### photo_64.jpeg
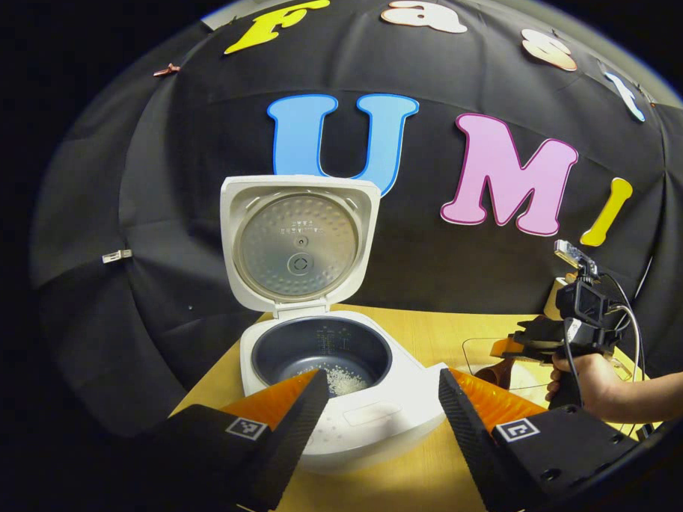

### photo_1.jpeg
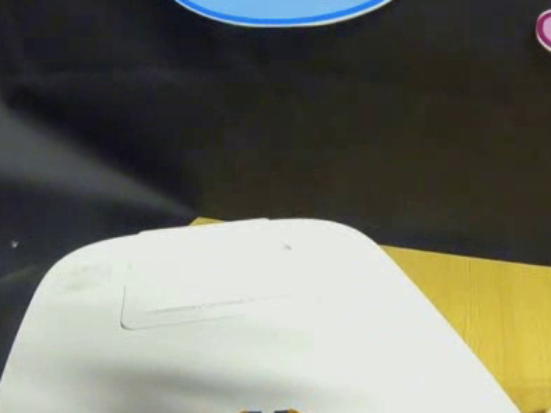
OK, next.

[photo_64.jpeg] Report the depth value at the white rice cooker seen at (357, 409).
17.3 centimeters

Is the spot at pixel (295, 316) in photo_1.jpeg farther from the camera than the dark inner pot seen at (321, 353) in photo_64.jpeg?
No

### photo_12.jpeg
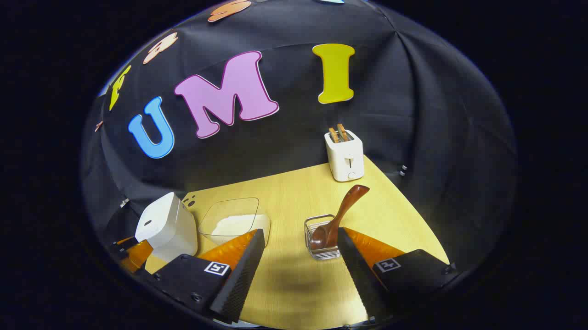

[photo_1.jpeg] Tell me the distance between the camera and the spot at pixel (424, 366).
18.2 centimeters

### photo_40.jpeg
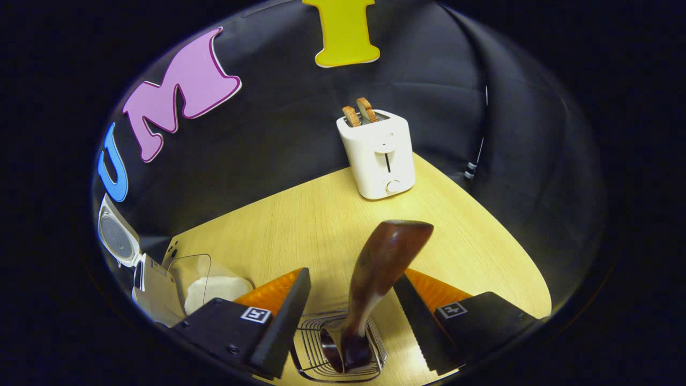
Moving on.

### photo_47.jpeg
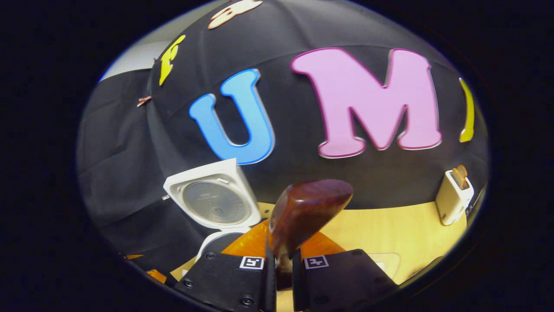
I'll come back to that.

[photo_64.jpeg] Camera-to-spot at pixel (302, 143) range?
47.6 centimeters

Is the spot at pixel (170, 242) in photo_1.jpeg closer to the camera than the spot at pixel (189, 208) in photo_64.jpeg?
Yes

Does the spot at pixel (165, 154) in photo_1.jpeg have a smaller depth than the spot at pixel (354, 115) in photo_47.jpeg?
No

